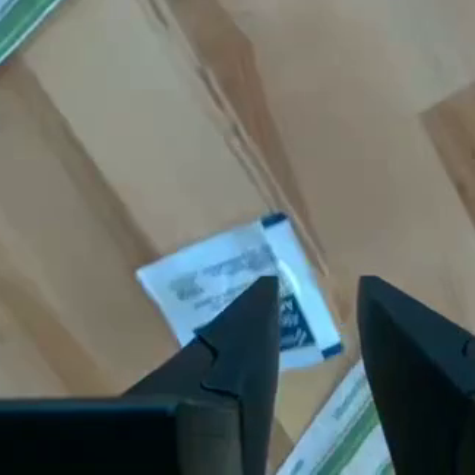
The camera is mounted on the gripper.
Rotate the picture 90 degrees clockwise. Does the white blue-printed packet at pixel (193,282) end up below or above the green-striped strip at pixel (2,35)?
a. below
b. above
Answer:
a.
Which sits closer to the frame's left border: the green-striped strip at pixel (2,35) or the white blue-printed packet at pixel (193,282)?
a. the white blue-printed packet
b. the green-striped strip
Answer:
b.
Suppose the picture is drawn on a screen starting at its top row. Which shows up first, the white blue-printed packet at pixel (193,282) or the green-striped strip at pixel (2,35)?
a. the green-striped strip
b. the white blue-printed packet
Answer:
a.
